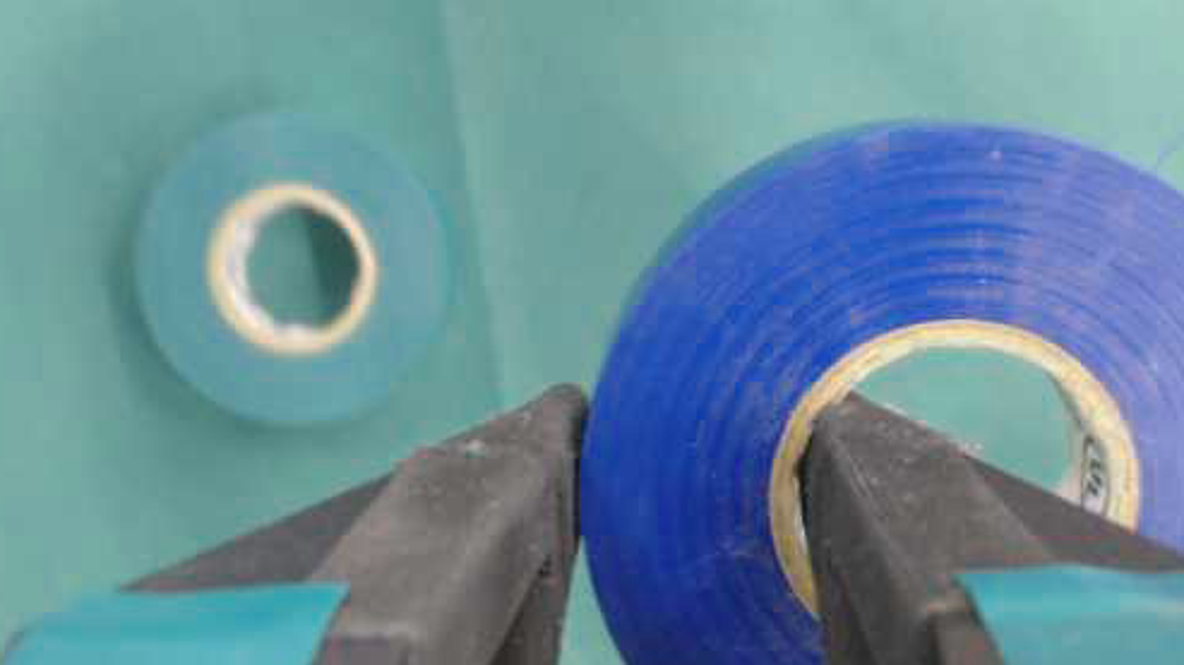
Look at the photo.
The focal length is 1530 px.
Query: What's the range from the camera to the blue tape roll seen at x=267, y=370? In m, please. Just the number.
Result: 0.362
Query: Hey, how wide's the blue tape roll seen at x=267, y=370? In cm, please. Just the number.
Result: 7.2
